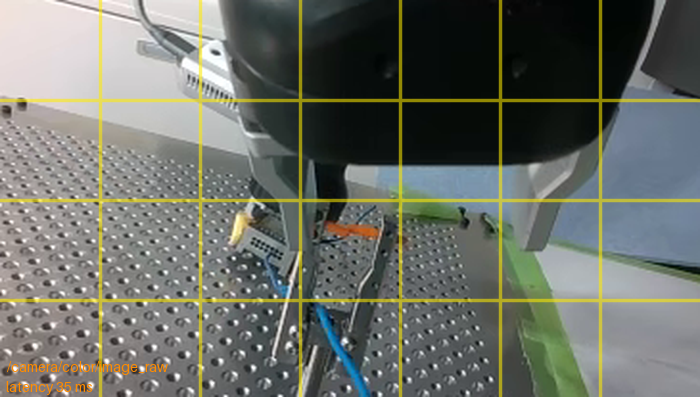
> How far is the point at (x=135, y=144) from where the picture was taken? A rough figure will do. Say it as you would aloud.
Sixty-three centimetres
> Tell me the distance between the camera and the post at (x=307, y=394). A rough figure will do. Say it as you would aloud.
Twenty-two centimetres
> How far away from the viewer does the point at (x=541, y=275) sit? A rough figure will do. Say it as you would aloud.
Fifty-eight centimetres
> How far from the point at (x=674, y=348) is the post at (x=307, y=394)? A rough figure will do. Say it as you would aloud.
Forty-four centimetres
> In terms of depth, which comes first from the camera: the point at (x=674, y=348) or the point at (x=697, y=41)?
The point at (x=674, y=348)
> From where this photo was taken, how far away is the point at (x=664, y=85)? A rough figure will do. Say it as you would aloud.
One hundred eighteen centimetres
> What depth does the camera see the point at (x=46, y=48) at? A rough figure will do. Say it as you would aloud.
One hundred nine centimetres
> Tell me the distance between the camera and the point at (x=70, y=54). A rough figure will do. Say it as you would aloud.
One hundred nine centimetres
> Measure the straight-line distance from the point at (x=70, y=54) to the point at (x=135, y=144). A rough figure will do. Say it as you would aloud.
Fifty-eight centimetres
